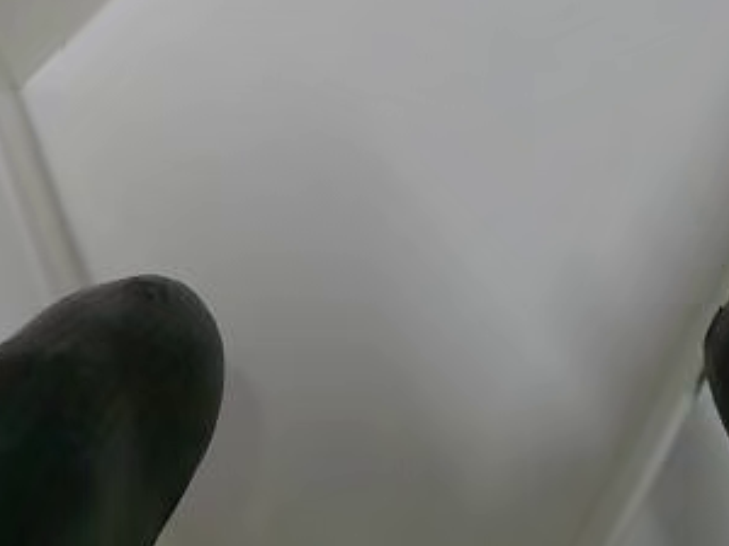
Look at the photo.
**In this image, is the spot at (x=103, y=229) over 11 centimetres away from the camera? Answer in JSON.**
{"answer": true}

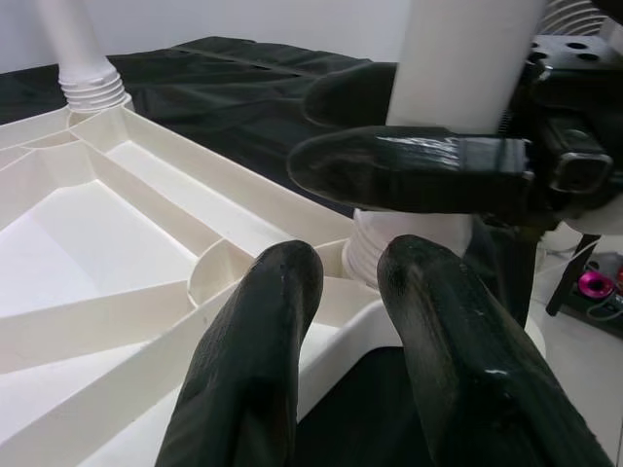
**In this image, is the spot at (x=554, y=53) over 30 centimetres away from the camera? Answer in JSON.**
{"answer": false}

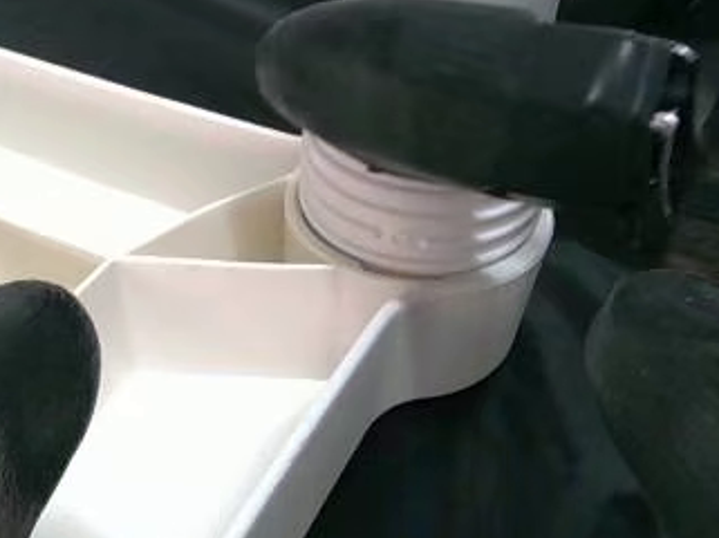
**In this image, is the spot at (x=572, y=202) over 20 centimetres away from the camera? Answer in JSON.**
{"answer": false}

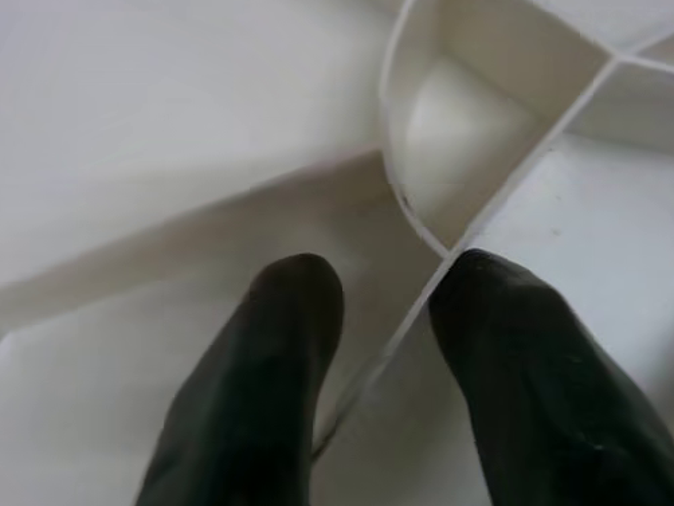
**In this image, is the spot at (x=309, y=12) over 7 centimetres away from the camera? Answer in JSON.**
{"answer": true}

